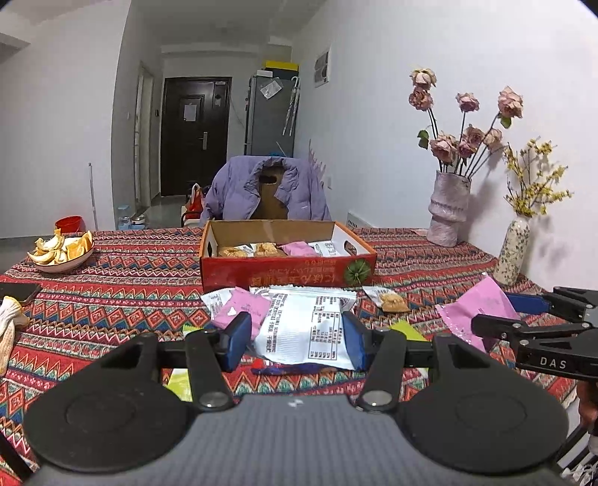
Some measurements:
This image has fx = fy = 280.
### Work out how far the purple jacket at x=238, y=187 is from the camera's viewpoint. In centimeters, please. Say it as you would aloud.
one hundred thirty-five centimetres

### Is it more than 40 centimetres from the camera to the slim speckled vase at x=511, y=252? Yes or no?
yes

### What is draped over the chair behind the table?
A purple jacket

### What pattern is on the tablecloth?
It has rows of colorful geometric shapes, including zigzags and diamonds, on a red background.

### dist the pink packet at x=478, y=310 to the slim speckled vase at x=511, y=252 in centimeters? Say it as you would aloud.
fifty-one centimetres

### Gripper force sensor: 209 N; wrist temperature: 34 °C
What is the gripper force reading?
The gripper force sensor reads 209 N.

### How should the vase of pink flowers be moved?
Grip the vase body firmly and keep it upright, without squeezing the flowers.

